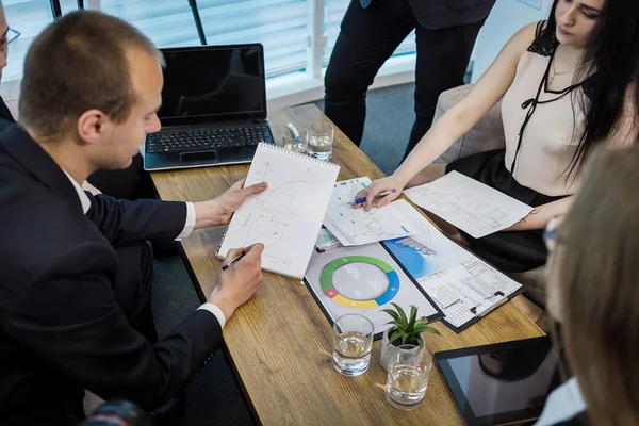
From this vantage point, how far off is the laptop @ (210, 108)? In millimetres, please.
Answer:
2554 millimetres, roughly.
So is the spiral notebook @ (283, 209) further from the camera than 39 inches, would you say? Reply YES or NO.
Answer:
YES.
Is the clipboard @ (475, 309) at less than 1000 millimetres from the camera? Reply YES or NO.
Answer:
NO.
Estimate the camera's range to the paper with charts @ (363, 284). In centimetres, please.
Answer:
Roughly 207.9 centimetres from the viewpoint.
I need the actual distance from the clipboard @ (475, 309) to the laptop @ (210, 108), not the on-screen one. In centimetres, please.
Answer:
The distance is about 95.3 centimetres.
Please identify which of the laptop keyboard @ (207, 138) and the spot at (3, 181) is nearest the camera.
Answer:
The spot at (3, 181) is closer.
